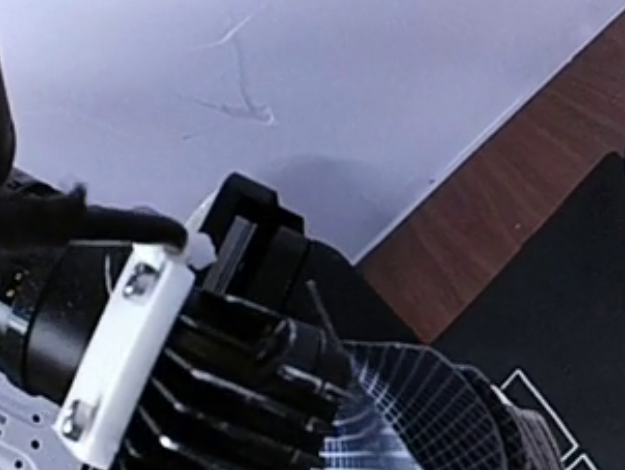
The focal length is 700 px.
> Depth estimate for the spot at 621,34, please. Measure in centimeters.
~54.8 cm
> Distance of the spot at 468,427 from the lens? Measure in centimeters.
~13.9 cm
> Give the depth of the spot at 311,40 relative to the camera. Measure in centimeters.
~59.3 cm
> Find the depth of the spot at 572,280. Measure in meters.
~0.430 m
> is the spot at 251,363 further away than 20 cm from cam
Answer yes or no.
No
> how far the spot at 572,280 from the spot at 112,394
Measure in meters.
~0.380 m
